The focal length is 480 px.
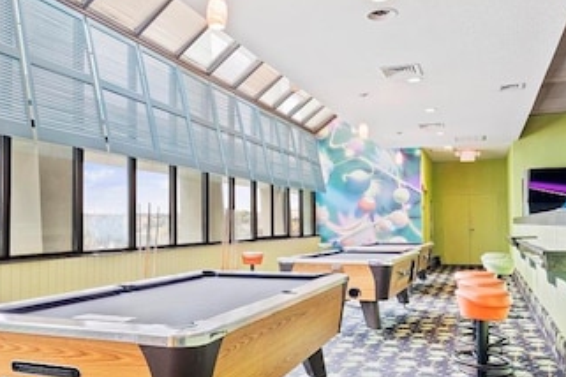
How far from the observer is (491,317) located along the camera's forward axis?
3012 millimetres

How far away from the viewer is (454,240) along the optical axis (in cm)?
1280

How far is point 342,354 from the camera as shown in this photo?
4111 mm

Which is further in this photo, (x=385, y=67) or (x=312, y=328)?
(x=385, y=67)

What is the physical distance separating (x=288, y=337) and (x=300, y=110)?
8.48m

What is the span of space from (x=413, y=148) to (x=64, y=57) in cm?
756

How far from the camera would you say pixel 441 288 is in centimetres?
819

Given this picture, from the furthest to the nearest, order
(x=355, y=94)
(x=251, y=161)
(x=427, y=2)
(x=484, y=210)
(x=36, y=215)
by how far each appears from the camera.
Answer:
(x=484, y=210)
(x=251, y=161)
(x=355, y=94)
(x=36, y=215)
(x=427, y=2)

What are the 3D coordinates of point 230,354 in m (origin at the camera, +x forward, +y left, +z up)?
(1.75, 0.19, -0.62)

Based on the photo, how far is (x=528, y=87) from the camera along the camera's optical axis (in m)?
5.91

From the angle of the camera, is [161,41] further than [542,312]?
Yes

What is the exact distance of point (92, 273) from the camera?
5.00 meters

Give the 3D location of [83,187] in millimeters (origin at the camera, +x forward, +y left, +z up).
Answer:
(5119, 2078, -8)

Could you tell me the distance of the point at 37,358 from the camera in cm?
174

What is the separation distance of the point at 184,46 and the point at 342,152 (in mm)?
5354

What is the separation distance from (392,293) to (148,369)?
11.9 ft

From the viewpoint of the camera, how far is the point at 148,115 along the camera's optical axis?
19.3 feet

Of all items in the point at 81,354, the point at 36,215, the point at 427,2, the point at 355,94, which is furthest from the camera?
the point at 355,94

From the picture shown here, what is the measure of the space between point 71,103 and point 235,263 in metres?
3.61

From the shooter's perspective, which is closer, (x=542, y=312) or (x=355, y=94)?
(x=542, y=312)

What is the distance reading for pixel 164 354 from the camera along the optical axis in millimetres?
1533

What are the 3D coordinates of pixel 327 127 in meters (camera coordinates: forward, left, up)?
(11.53, -1.05, 1.39)

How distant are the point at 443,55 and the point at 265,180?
4.52 metres
